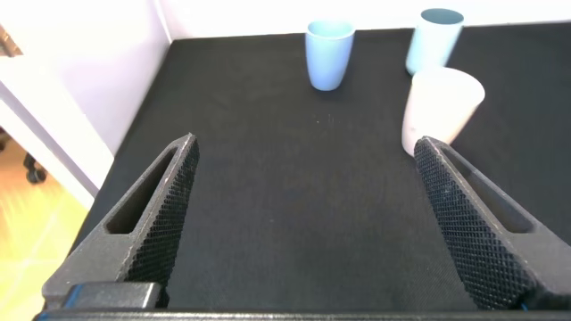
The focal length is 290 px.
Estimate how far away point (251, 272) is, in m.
0.306
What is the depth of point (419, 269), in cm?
29.6
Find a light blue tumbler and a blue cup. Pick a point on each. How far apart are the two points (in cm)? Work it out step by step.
Light blue tumbler: at (439, 28), depth: about 43.7 cm
Blue cup: at (326, 40), depth: about 43.0 cm
Offset in the image plane: about 17.6 cm
Depth offset = 43.7 - 43.0 = 0.7 cm
Total distance = sqrt(offset in the image plane^2 + depth offset^2) = sqrt(17.6^2 + 0.7^2) = 17.6 cm
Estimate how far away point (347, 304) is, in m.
0.278
